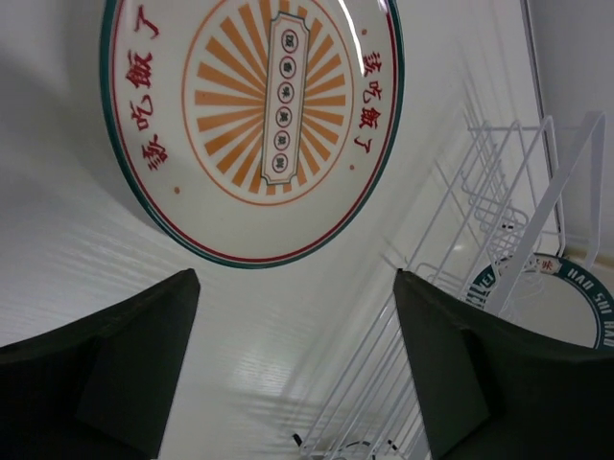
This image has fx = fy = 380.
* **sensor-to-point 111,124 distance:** 15.0 cm
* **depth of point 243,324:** 26.2 cm
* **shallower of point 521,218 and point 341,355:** point 341,355
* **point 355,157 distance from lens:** 27.3 cm
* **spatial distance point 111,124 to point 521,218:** 62.7 cm
